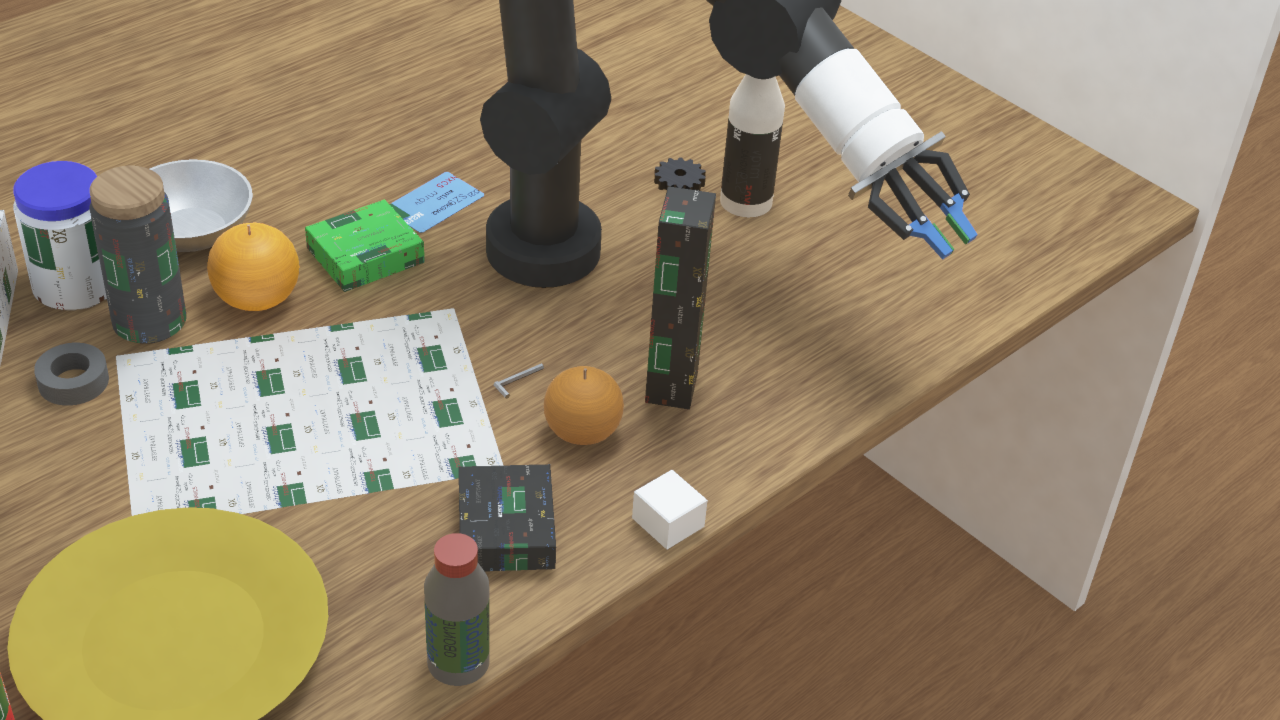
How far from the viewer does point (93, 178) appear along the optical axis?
1531 mm

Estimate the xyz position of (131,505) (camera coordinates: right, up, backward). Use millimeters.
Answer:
(-404, -115, -1408)

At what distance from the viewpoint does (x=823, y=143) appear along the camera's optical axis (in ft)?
6.002

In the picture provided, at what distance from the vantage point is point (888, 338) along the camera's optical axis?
1607mm

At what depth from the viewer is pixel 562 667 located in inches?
81.90

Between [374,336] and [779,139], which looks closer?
[374,336]

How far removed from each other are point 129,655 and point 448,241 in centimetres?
53.9

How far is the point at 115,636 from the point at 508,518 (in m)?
0.304

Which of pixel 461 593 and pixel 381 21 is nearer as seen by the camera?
pixel 461 593

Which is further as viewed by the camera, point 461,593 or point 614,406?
point 614,406

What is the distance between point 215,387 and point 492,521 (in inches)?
11.78

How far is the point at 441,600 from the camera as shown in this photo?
4.057 ft

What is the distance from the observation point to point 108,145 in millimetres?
1761

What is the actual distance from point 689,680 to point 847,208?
0.635 metres

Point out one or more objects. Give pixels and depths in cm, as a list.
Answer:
- box [364,245]: 162.4 cm
- hex key [515,378]: 153.6 cm

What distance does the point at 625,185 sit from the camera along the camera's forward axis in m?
1.758

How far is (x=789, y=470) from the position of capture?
4.843ft

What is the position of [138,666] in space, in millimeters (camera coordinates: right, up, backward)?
(-364, -222, -1287)
